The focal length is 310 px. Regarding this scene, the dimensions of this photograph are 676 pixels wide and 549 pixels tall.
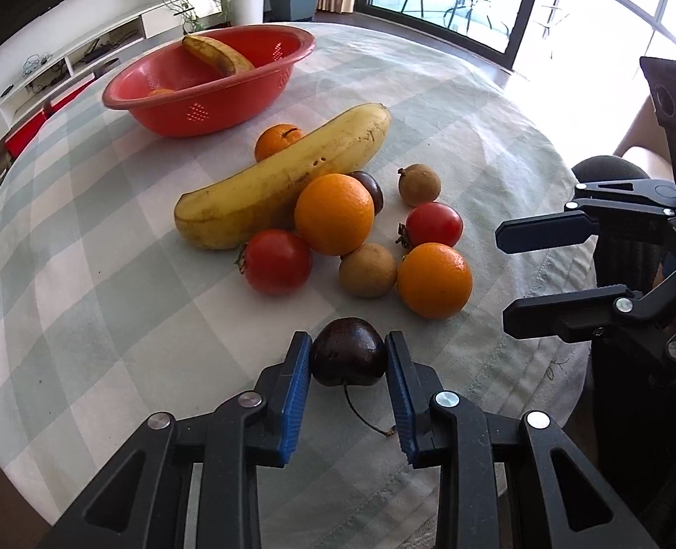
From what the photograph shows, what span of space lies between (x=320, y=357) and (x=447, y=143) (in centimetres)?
20.2

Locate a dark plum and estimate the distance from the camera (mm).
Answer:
(349, 351), 111 mm

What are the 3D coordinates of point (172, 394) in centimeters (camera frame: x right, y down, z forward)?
(-8.0, 5.9, 12.5)

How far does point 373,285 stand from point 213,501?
0.115 metres

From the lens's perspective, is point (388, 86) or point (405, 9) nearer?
point (388, 86)

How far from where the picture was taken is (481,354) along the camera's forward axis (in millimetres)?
137

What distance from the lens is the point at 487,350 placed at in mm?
138

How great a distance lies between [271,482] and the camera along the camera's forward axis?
10.7 centimetres

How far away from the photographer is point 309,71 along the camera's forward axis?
280 millimetres

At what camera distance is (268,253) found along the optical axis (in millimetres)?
138

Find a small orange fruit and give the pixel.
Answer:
(161, 91)

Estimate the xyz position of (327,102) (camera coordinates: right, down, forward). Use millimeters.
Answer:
(-11, -154, 244)

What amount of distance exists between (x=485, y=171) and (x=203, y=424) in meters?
0.236

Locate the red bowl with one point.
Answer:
(278, 83)

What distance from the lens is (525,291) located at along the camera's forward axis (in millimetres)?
154

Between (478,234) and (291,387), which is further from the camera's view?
(478,234)

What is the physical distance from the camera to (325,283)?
15.9 centimetres

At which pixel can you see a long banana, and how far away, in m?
(285, 179), 0.149 m

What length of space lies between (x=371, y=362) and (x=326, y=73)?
0.984 feet

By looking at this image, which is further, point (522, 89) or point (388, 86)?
point (522, 89)

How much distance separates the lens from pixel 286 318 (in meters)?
0.149
